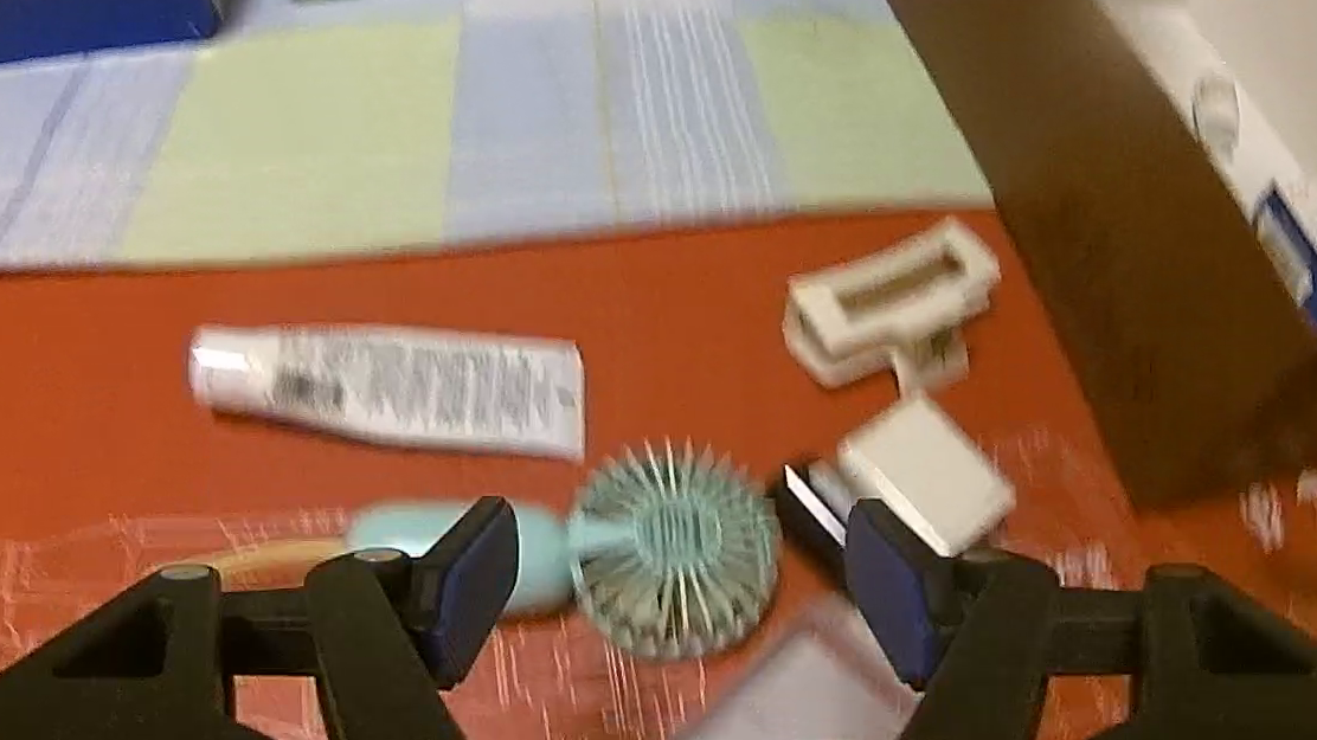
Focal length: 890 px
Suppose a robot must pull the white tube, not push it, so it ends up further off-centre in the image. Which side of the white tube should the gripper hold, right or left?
left
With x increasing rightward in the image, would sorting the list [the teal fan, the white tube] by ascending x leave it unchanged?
no
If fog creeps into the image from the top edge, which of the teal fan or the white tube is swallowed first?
the white tube
